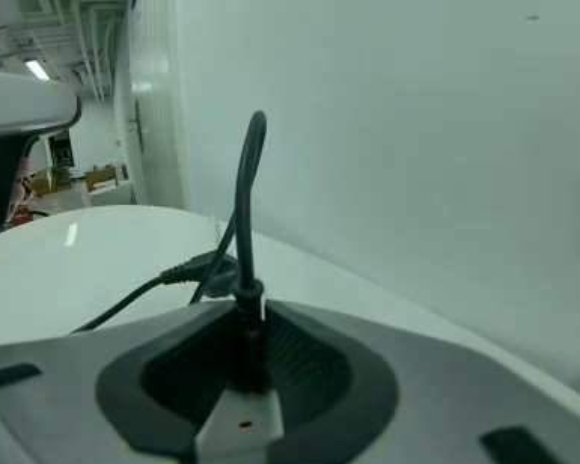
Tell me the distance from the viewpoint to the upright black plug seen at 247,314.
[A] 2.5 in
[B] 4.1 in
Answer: B
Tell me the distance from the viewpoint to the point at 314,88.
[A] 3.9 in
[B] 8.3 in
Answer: B
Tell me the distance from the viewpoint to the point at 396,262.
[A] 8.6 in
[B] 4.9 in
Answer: A
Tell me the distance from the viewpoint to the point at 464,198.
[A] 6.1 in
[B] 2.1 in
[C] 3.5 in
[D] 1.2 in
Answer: A
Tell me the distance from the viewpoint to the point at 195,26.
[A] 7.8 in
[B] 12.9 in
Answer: B
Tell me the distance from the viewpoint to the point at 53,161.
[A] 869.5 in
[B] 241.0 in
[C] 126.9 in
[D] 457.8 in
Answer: C
